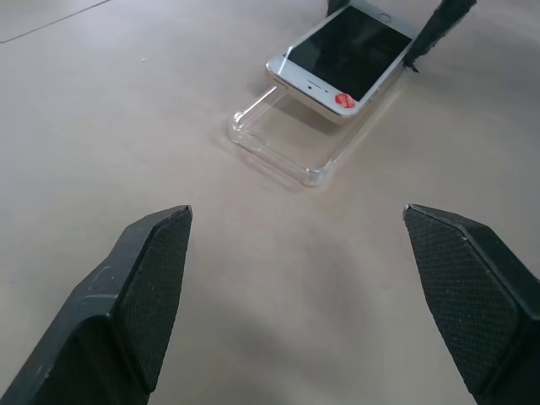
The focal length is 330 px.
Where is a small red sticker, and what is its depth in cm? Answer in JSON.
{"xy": [343, 99], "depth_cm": 17.9}
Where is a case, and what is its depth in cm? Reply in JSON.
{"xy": [278, 128], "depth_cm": 17.8}
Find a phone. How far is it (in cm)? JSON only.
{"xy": [314, 75], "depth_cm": 18.6}
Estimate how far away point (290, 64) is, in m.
0.19
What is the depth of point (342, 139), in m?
0.18
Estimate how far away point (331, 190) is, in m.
0.16
